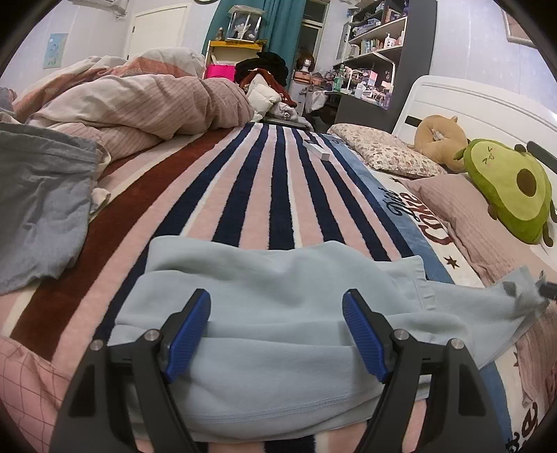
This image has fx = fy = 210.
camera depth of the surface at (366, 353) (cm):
7.8
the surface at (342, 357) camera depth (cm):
11.6
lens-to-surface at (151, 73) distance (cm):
38.4
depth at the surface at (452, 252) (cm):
31.2
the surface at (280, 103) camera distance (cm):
148.6
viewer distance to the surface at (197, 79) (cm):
44.5
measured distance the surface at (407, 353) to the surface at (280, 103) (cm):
180.2
